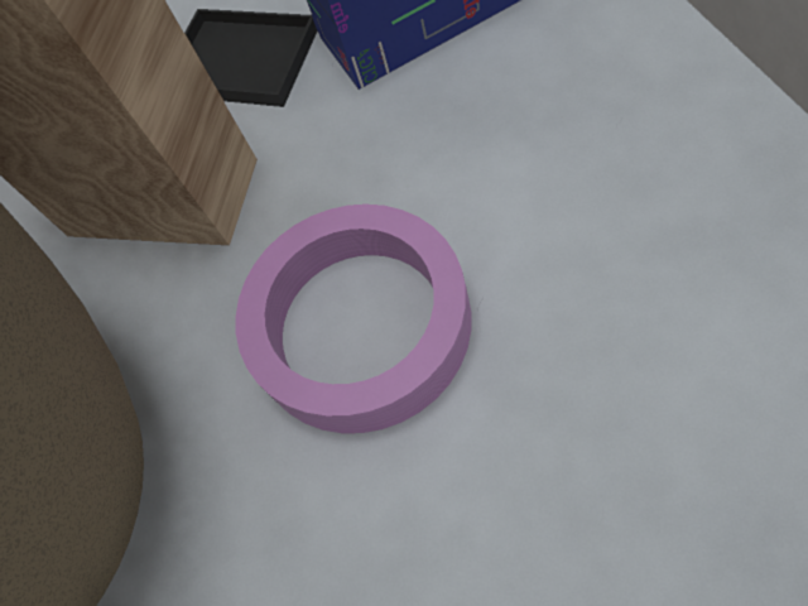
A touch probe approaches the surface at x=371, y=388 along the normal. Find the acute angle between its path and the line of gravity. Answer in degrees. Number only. 0
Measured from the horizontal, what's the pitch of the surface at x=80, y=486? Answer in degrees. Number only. 80
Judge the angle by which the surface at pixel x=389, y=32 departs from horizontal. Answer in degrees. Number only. 90
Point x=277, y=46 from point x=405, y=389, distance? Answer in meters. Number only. 0.246
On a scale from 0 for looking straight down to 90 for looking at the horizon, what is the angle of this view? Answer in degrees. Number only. 29
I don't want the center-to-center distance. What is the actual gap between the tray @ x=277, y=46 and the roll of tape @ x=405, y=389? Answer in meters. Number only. 0.098
